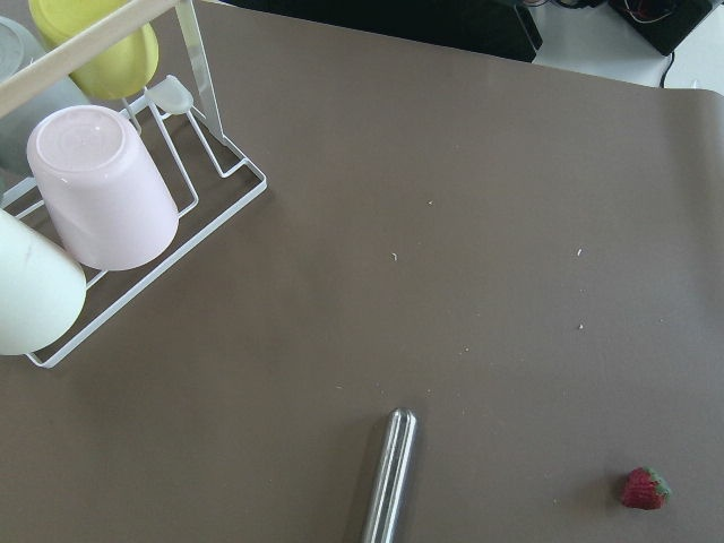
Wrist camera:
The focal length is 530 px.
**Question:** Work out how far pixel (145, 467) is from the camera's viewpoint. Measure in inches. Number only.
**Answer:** 15.2

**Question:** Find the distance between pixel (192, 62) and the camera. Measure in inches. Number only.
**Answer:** 14.6

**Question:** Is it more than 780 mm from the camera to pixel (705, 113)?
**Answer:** no

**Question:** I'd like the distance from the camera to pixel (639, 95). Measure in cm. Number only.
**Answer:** 55.6

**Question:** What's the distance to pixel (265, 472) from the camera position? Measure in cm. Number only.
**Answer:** 39.8

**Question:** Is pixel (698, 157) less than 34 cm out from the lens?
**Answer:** no

